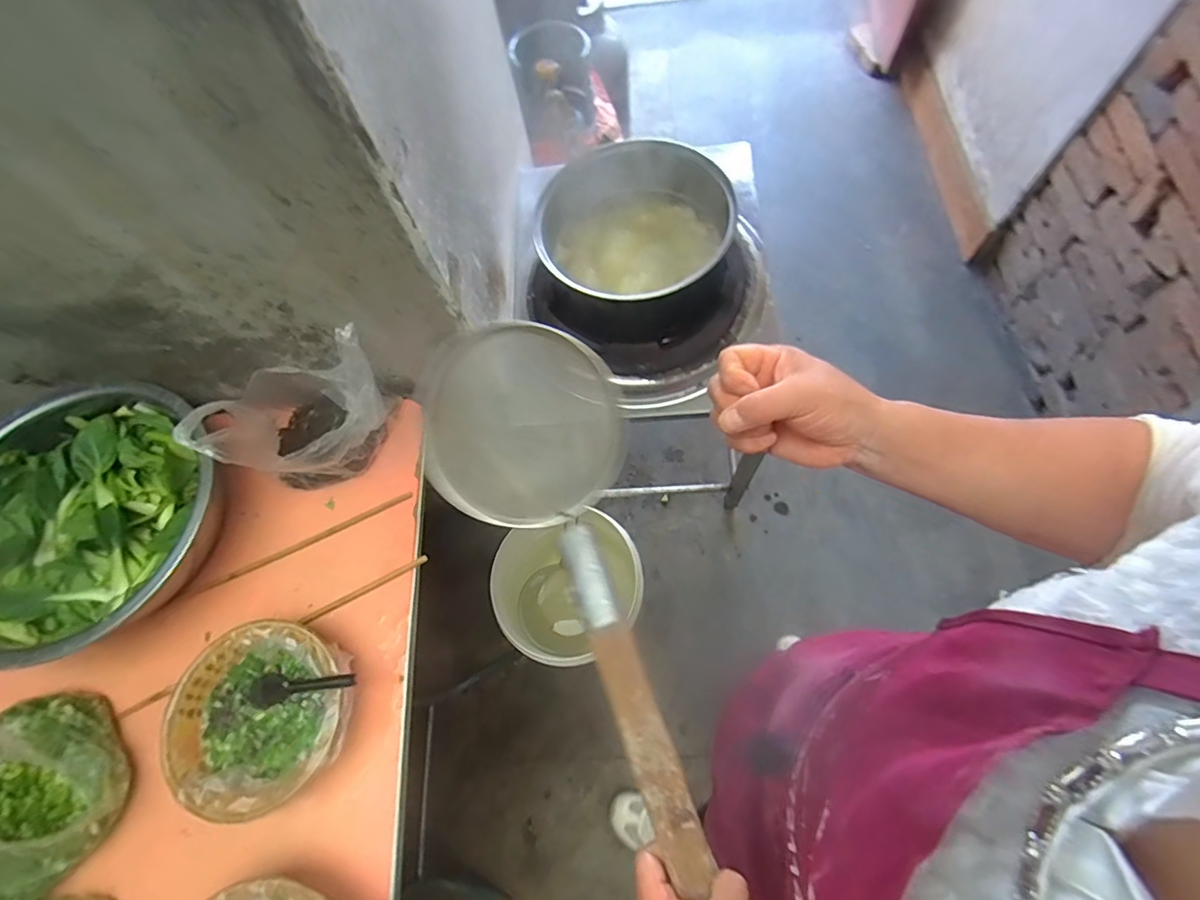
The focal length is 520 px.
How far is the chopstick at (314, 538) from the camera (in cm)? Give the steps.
Opposite edges: (189, 596), (413, 494)
Real size across the line of sight ~ 33.4 cm
Size in pixels = sqrt((413 - 189)**2 + (596 - 494)**2) = 246 px
Distance from the camera = focal length * real size / size in pixels = 520 * 33.4 / 246 = 70.6 cm
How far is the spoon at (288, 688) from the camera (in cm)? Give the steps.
Opposite edges: (248, 701), (354, 674)
Real size across the line of sight ~ 12.3 cm
Size in pixels = sqrt((354 - 248)**2 + (701 - 674)**2) = 109 px
Distance from the camera = focal length * real size / size in pixels = 520 * 12.3 / 109 = 58.7 cm
